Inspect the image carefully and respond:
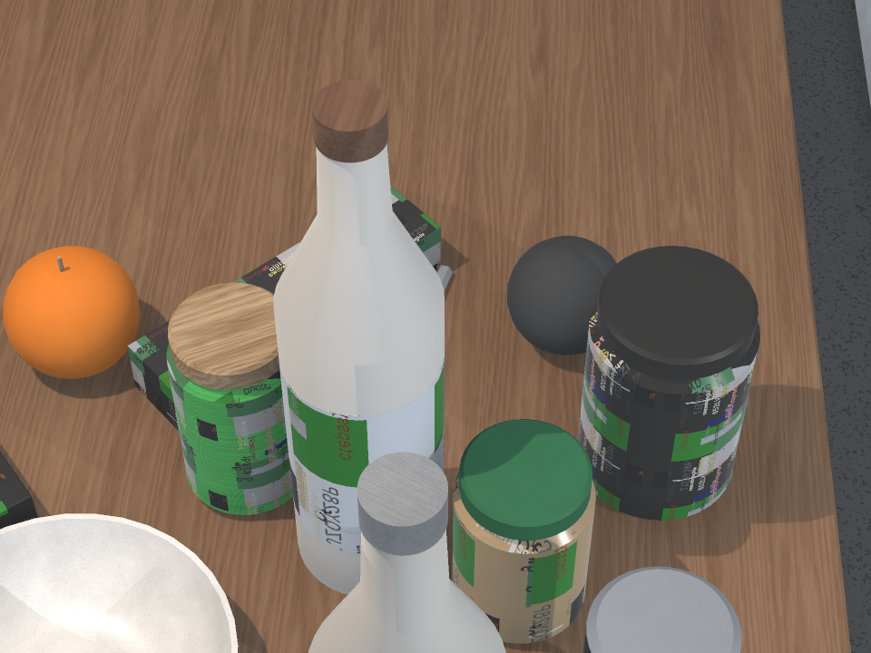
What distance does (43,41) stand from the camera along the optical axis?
119.8 centimetres

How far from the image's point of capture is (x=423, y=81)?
46.15 inches

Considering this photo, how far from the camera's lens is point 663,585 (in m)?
0.777

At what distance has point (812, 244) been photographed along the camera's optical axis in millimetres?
2106

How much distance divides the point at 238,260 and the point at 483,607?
0.969ft

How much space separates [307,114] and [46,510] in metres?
0.330

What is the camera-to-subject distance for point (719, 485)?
0.938 metres

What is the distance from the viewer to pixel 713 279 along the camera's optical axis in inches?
34.69

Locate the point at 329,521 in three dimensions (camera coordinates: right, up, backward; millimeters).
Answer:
(-51, -95, -872)

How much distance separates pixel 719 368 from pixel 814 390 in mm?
166

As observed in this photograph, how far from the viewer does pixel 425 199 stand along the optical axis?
3.615ft

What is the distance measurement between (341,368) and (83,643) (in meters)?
0.225

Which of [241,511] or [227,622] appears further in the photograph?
[241,511]

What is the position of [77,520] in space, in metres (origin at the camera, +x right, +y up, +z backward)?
(-0.179, -0.097, -0.899)

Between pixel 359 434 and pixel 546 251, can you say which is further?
pixel 546 251

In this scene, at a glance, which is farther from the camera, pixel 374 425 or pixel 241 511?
pixel 241 511

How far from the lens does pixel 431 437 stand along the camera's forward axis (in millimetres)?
843
